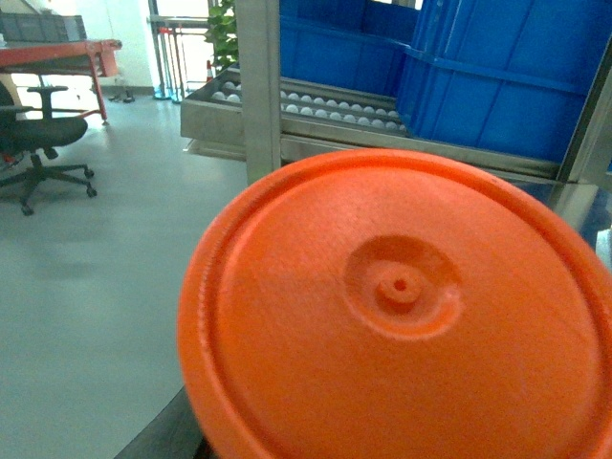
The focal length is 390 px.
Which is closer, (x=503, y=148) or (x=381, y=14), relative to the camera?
(x=503, y=148)

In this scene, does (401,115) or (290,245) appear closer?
(290,245)

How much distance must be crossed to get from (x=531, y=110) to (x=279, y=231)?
2.842ft

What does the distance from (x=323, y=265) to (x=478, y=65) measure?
31.86 inches

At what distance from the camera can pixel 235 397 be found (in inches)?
2.53

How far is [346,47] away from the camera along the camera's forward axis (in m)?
1.144

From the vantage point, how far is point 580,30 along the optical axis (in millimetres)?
699

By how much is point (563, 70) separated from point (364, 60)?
583 millimetres

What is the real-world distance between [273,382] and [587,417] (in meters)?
0.053

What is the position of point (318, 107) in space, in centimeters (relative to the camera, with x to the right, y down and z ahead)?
(1.5, -35.0, 102.2)

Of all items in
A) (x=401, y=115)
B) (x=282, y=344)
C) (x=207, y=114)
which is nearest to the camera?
(x=282, y=344)

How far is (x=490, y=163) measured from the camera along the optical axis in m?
0.792

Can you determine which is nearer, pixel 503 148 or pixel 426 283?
pixel 426 283

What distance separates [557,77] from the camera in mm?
743

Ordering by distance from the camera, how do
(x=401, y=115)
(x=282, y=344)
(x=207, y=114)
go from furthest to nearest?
(x=401, y=115) > (x=207, y=114) > (x=282, y=344)

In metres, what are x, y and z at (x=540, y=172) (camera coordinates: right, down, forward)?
(0.474, -0.140, 0.800)

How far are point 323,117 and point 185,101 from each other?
343mm

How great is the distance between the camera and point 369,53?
115.7 cm

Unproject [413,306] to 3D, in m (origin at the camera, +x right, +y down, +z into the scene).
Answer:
(0.019, 0.013, 0.073)

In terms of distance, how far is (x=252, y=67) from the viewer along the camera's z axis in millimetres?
643

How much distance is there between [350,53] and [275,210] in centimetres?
121.1

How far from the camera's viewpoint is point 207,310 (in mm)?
72

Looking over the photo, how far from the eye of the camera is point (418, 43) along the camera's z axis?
870 millimetres
